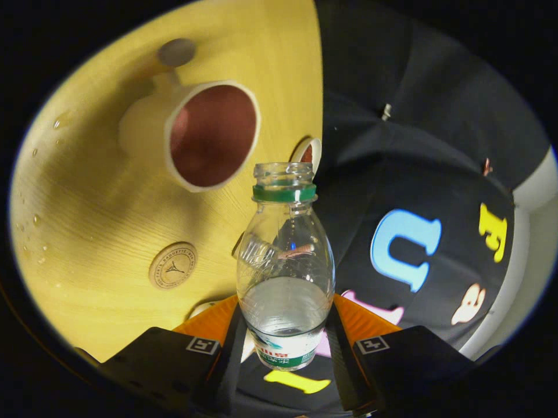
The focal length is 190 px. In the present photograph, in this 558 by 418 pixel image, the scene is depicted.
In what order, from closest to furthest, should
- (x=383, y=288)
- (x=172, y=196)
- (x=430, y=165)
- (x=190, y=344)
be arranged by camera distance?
1. (x=190, y=344)
2. (x=172, y=196)
3. (x=383, y=288)
4. (x=430, y=165)

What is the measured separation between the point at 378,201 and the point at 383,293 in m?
0.40

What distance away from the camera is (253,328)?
0.10 meters

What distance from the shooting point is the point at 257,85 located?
0.838 feet

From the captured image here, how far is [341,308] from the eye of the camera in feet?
0.34

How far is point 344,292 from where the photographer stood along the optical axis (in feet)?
1.80

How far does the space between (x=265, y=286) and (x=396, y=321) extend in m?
0.70

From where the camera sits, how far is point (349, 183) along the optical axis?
0.73 metres

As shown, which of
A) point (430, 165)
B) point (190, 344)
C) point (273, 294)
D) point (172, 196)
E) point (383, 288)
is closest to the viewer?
point (190, 344)

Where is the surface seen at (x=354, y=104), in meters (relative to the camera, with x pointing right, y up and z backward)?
(0.396, 0.649, -0.819)

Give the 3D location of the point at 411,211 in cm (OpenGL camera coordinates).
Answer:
(52.6, -0.3, -62.5)

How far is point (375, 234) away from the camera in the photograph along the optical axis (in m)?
0.61

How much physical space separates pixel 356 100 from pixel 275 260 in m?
1.06

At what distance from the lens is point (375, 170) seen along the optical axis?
0.74 meters

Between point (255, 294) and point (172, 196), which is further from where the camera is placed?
point (172, 196)

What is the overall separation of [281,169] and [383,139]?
96.9cm

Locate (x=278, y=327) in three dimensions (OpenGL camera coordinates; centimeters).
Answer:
(-0.1, -8.0, -9.1)

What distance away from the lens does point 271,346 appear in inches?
3.81

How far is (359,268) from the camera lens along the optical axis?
0.58 metres

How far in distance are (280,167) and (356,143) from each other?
2.986 feet

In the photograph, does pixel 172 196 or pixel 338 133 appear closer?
pixel 172 196

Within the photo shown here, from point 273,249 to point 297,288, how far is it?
0.03 meters

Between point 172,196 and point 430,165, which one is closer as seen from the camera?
point 172,196
